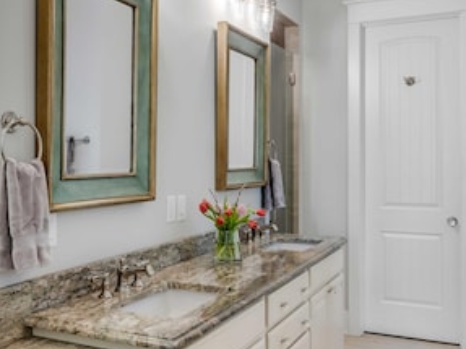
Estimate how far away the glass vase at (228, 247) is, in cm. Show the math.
Opposite edges: (228, 230), (228, 262)
Real size ≈ 15.1 cm
Size in pixels = 262 − 230 = 32 px
Focal length ≈ 550 px
Depth = focal length × real size / size in pixels = 550 × 15.1 / 32 = 259.5 cm
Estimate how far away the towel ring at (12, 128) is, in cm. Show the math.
Opposite edges: (11, 110), (11, 158)
Real size ≈ 14.2 cm
Size in pixels = 158 − 110 = 48 px
Depth = focal length × real size / size in pixels = 550 × 14.2 / 48 = 162.7 cm
